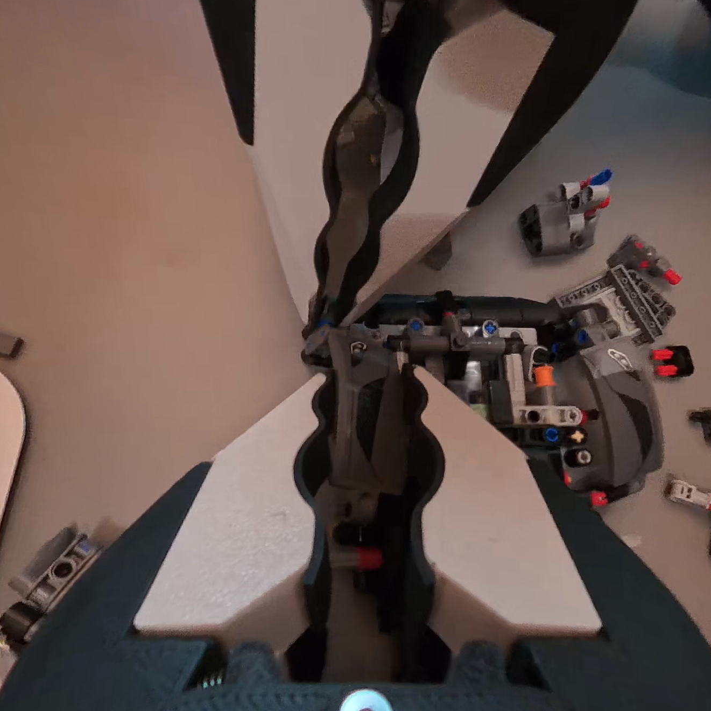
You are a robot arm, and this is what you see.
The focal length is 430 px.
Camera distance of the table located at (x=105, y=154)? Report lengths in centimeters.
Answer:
about 20.6 centimetres
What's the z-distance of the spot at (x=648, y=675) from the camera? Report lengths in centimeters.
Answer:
about 5.0 centimetres
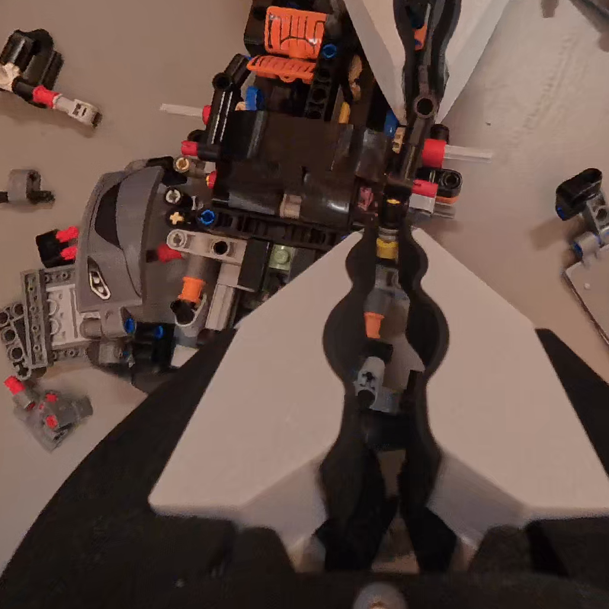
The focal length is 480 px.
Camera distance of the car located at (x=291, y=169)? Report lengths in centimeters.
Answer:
about 15.5 centimetres
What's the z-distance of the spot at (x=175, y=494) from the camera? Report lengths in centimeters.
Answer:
about 7.0 centimetres
